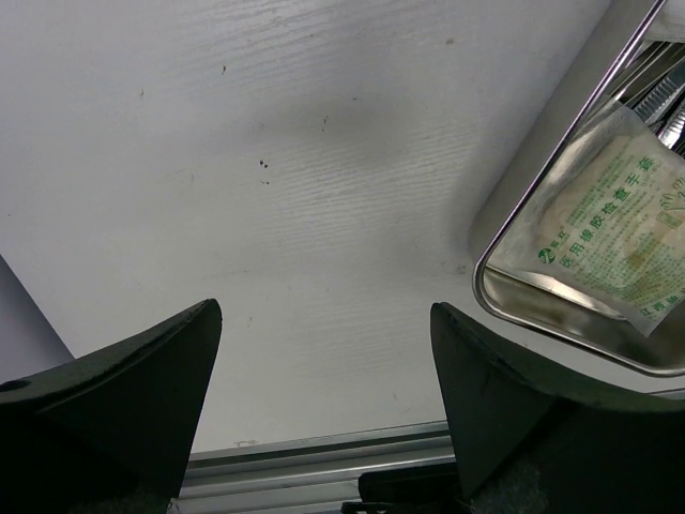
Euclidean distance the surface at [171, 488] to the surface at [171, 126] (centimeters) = 18
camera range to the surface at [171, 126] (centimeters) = 23
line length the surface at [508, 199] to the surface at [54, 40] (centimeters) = 24
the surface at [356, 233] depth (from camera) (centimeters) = 25
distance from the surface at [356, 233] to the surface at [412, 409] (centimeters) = 16
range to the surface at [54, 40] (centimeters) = 21
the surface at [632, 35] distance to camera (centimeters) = 16
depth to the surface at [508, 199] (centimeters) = 21
